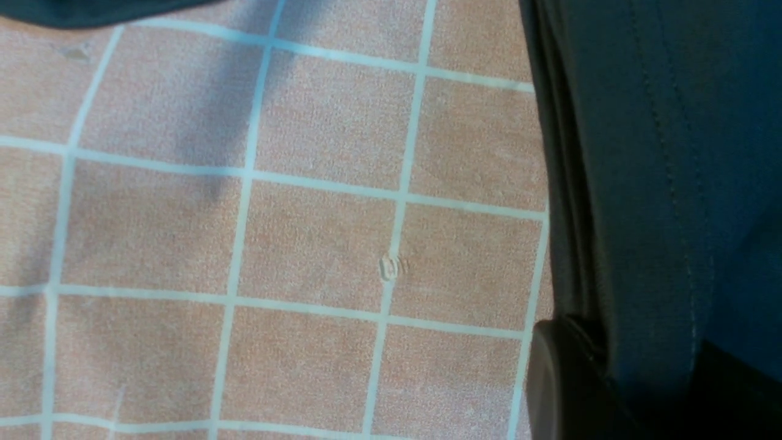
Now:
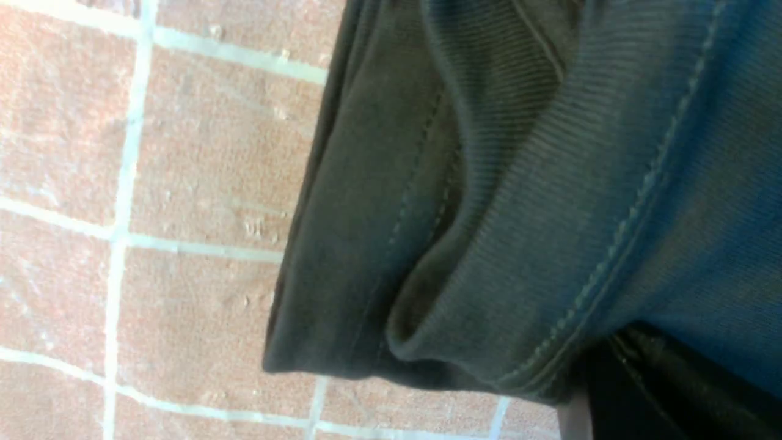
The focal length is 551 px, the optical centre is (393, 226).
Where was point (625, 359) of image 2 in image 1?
on the gripper
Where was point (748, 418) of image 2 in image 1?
on the gripper
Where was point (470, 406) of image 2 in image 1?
out of view
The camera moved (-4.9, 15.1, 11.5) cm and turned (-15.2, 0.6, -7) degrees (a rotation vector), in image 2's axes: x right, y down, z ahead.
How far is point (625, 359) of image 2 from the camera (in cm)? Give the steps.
Match in image 1: it moves with the camera, so can't triangulate
Depth ~ 9.6 cm
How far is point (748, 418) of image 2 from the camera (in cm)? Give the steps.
Match in image 1: it moves with the camera, so can't triangulate
Depth ~ 7.6 cm
